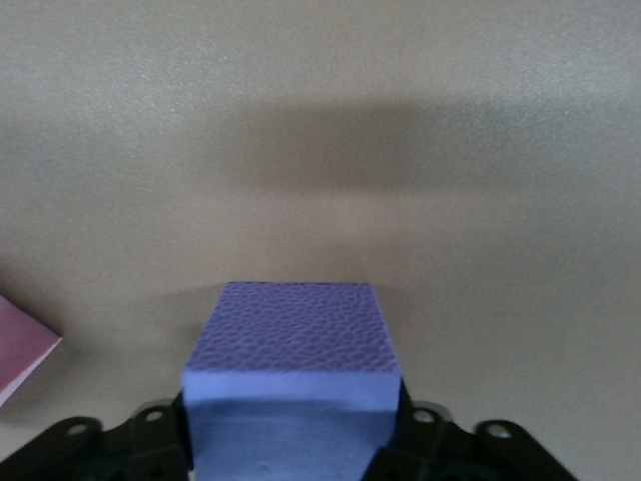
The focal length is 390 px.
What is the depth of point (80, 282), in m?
0.156
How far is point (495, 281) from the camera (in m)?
0.165
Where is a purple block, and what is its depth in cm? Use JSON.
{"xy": [292, 371], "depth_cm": 10.9}
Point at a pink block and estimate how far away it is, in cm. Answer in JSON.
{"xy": [27, 341], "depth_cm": 15.1}
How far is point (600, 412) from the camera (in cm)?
19.0
